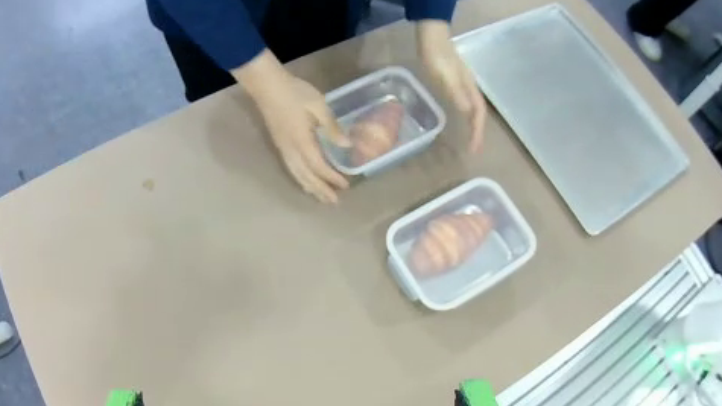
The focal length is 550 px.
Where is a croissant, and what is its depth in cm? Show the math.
Pixel: (450, 237)
Endpoints: (438, 217), (460, 262)
Span in the image = √((460 − 438)² + (262 − 217)²) = 50 px
Physical span ≈ 6.8 cm
Distance from the camera = focal length × physical span ÷ span in the image = 550 × 6.8 ÷ 50 = 74.8 cm
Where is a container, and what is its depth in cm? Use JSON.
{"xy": [508, 247], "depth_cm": 75.1}
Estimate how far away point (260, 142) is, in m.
0.809
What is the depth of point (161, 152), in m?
0.798
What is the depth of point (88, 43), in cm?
196.0
